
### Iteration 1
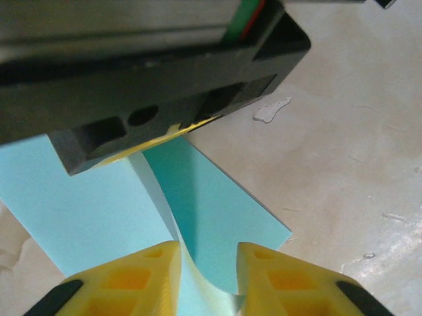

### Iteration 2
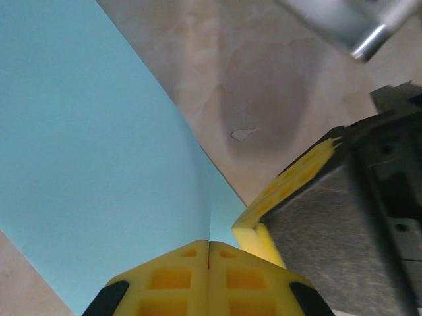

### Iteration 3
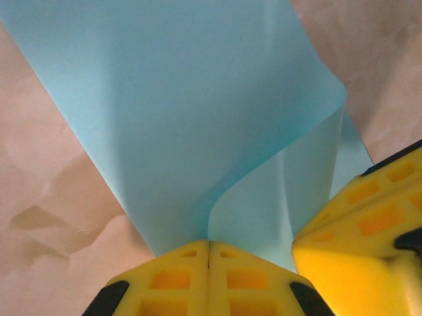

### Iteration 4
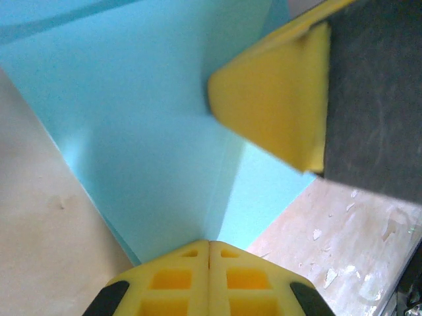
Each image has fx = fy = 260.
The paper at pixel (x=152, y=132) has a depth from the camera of three inches.
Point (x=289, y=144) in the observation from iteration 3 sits four inches from the camera.
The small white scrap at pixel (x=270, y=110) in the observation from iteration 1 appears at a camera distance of four inches.
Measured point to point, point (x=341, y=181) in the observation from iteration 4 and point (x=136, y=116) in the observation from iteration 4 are two inches apart.
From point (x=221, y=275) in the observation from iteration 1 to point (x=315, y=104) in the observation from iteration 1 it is three inches.
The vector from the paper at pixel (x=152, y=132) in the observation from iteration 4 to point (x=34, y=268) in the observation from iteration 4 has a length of two inches.
